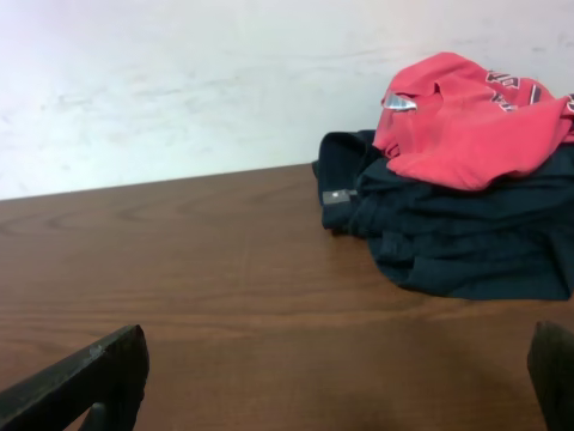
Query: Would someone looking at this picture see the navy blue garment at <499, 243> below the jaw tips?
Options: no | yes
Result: no
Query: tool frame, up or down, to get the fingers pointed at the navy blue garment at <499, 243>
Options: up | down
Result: down
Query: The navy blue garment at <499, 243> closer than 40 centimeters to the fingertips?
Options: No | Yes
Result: Yes
